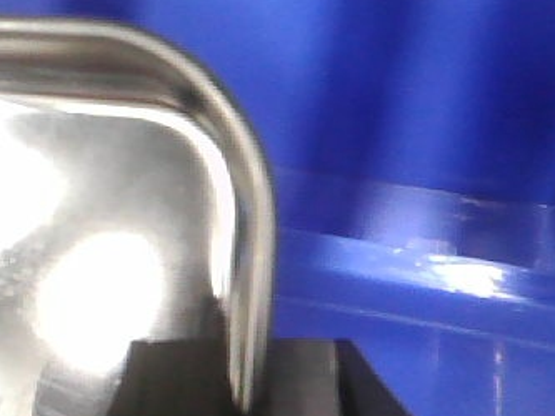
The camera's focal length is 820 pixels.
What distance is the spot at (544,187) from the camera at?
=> 553 millimetres.
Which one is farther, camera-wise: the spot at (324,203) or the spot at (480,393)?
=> The spot at (324,203).
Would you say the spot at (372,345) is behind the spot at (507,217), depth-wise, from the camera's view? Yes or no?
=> No.
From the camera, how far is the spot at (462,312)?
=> 227 millimetres.
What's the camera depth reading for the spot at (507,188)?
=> 561 millimetres.
